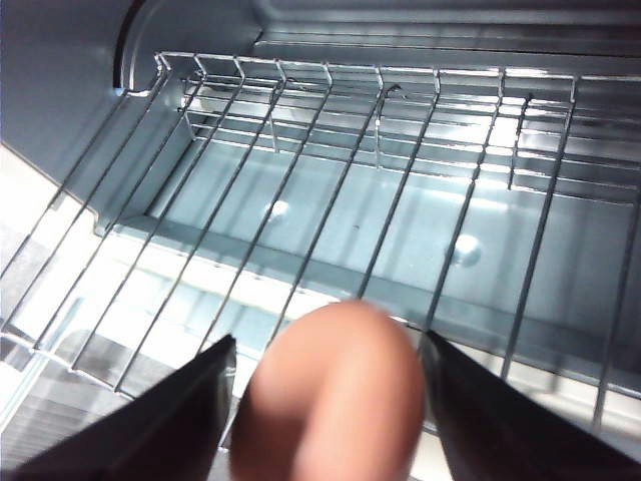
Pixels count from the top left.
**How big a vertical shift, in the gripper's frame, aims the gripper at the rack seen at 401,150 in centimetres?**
Up: 2.9 cm

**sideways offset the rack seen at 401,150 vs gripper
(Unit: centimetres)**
Right: 3.8 cm

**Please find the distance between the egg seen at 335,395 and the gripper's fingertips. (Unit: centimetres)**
Around 2.8 cm

